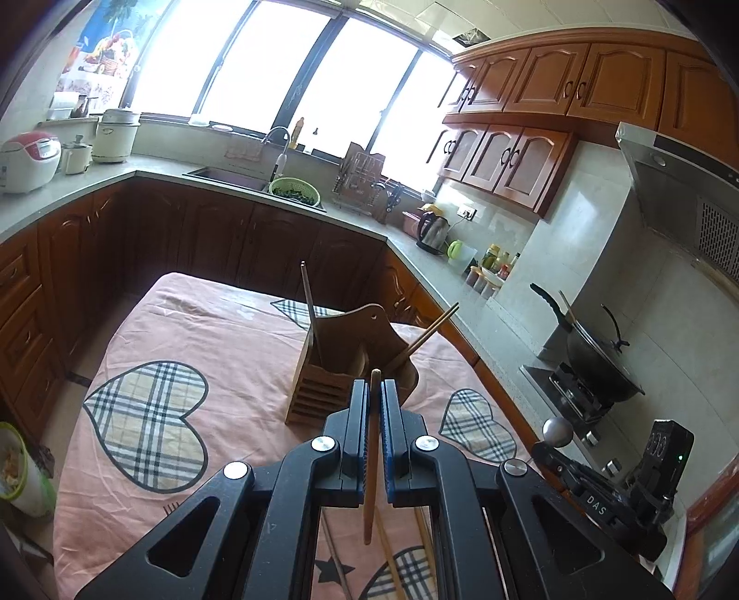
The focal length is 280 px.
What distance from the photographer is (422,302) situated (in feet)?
3.683

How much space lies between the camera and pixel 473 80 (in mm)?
1275

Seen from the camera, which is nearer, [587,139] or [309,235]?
[587,139]

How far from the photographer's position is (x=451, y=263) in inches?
61.10

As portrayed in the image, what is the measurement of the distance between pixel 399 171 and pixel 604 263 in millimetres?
1702

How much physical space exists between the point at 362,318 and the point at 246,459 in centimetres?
23.9

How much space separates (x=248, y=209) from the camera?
1.230 metres

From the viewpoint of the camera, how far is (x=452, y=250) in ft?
4.982

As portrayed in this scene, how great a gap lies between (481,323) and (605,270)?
21.14 inches

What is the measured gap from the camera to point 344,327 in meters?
0.379

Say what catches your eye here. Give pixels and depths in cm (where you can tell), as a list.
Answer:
- wok (596,360): 59.6 cm
- wooden chopstick (371,462)
- wooden utensil holder (351,365)

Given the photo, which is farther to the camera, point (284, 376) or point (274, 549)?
point (284, 376)

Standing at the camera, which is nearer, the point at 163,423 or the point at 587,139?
the point at 163,423

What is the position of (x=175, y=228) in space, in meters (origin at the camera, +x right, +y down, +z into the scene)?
(-0.991, -0.439, 1.147)

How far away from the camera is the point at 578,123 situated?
0.708m

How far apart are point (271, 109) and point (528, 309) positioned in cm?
197.7

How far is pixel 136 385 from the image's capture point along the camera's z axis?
0.289 metres

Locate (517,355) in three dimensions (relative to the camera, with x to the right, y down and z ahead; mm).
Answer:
(475, 129, 852)
